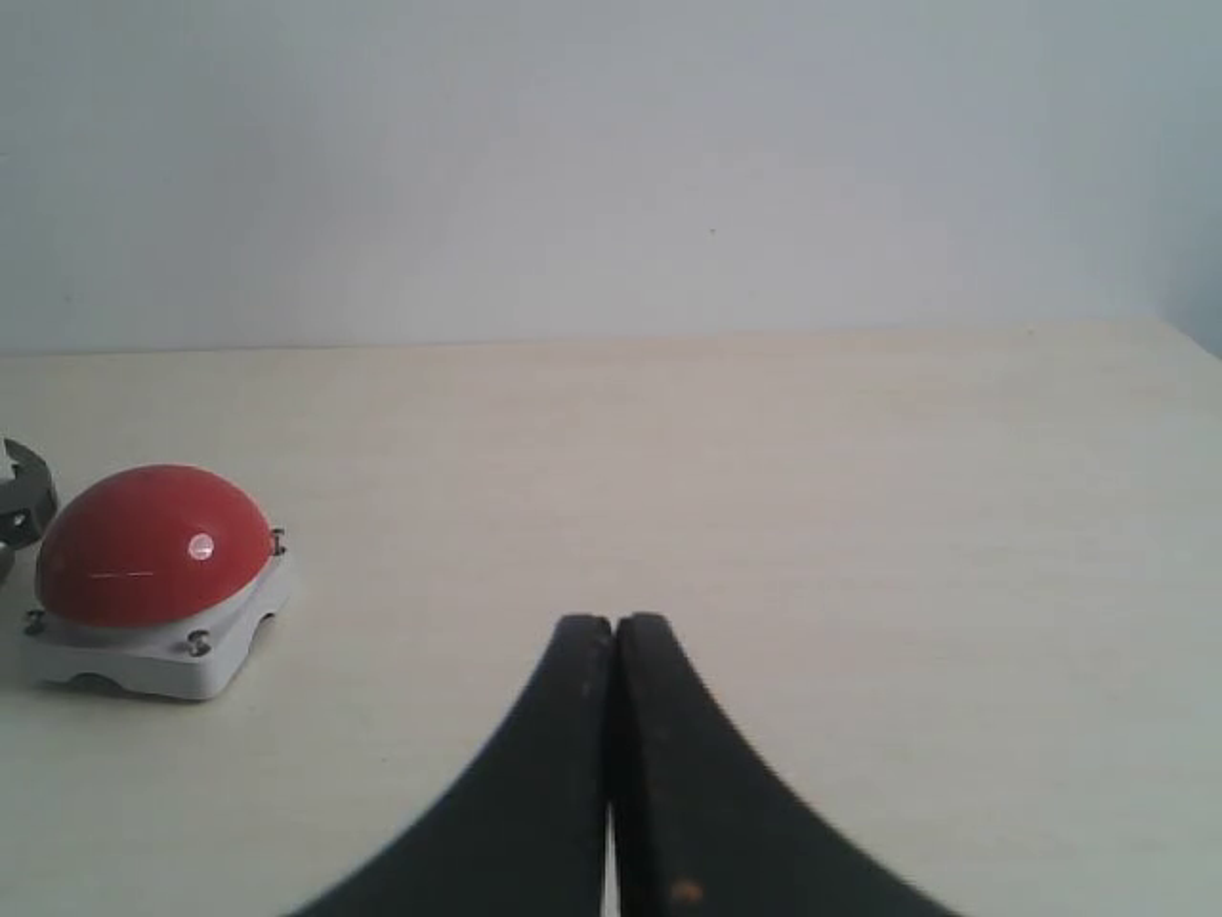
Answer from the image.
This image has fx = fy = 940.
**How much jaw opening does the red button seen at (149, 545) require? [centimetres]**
10.4 centimetres

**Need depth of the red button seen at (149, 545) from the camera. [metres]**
0.381 metres

